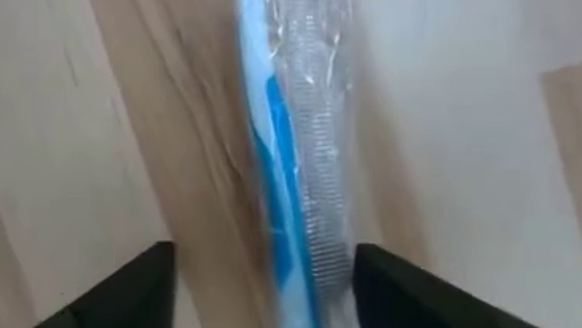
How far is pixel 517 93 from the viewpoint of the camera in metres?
0.12

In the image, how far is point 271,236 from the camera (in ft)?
0.35

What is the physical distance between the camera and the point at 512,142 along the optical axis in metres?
0.12

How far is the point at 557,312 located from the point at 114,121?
10.3 centimetres

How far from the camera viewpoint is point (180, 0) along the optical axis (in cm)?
10.1

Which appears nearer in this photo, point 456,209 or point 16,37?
point 16,37

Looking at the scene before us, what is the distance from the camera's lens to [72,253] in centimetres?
9.9

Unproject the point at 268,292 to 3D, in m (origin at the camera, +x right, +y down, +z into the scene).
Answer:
(-0.005, 0.027, 0.108)

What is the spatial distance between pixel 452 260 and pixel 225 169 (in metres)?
0.05

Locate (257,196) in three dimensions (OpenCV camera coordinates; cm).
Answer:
(-0.7, 0.7, 10.6)

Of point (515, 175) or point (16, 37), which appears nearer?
point (16, 37)

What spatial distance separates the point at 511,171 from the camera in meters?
0.12

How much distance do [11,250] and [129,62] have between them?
0.146 ft

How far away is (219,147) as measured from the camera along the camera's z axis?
4.09 inches

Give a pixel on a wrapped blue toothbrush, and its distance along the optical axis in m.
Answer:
[289, 158], 0.106 m

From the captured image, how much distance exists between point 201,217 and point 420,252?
0.05 m

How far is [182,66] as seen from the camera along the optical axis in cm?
10.1
